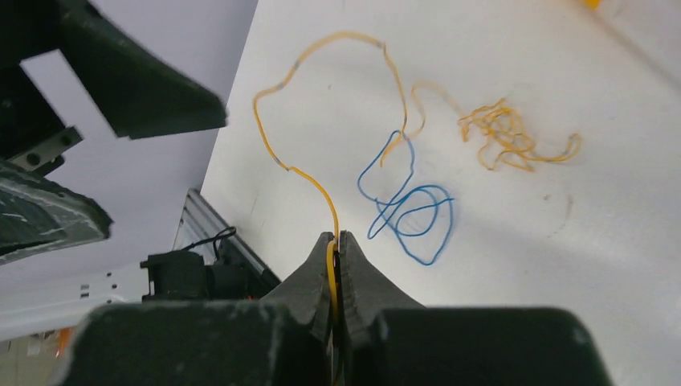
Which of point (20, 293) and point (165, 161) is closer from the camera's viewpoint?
point (20, 293)

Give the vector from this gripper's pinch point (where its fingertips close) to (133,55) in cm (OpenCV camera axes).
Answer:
(-10.3, -8.8, 2.3)

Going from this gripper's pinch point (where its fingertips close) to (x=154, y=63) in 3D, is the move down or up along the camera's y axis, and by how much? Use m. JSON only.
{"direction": "up", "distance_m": 0.085}

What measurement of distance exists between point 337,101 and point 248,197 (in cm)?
23.2

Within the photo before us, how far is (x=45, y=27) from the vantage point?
0.168 metres

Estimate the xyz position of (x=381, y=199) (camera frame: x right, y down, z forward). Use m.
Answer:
(0.045, 0.004, 0.381)

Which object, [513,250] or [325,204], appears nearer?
[513,250]

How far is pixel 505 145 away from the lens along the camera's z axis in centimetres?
29.5

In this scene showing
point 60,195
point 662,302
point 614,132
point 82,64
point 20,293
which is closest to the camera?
point 60,195

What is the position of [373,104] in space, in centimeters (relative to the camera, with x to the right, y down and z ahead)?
(3.8, -10.7, 40.7)

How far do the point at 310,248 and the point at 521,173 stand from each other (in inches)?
10.58

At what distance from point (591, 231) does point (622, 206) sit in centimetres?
2.5

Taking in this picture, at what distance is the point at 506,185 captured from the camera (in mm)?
290

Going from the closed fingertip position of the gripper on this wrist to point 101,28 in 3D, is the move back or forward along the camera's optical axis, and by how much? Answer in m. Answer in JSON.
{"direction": "forward", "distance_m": 0.020}

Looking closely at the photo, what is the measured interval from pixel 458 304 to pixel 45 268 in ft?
2.549

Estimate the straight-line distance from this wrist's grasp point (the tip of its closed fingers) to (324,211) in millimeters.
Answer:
294

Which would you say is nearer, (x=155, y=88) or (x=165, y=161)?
(x=155, y=88)

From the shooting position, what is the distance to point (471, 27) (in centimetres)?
33.1

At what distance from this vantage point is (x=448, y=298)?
1.030ft

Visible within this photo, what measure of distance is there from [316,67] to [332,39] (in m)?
0.044

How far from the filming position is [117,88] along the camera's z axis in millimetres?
183

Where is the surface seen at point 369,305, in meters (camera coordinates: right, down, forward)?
(0.006, 0.023, 0.072)

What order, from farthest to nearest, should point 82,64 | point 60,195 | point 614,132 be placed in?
point 614,132 → point 82,64 → point 60,195

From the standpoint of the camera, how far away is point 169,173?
2.323ft

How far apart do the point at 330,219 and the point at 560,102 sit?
0.267 meters

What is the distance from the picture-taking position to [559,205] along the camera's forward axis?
261 millimetres

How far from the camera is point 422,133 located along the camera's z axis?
0.356 meters
